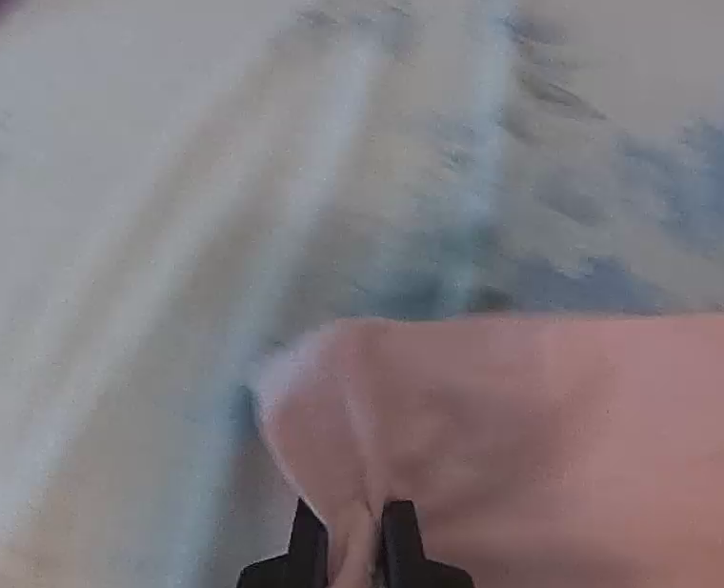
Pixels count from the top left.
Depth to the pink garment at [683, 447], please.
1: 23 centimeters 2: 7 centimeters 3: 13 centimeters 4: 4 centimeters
3: 13 centimeters
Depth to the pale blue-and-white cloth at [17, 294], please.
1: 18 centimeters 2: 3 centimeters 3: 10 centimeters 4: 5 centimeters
1: 18 centimeters
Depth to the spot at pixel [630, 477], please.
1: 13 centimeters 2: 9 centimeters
1: 13 centimeters
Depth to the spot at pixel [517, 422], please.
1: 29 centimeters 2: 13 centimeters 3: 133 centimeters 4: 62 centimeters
2: 13 centimeters
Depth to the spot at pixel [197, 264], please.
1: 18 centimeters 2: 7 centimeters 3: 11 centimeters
1: 18 centimeters
